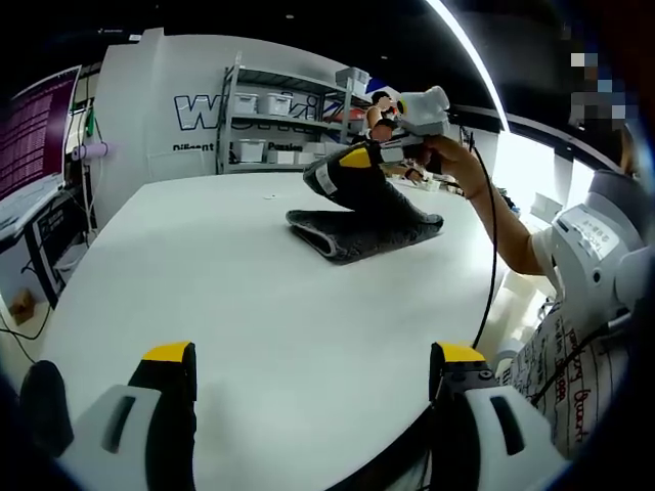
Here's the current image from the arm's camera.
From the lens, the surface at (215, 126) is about 2097 mm away.
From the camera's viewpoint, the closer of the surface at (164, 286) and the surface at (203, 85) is the surface at (164, 286).
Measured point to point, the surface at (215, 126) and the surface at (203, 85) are 604 mm apart.
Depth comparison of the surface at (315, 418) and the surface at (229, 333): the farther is the surface at (229, 333).
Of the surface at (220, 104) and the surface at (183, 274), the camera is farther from the surface at (220, 104).
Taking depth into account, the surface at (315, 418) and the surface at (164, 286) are 213 mm apart.
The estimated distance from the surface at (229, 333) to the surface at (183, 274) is 120 mm.
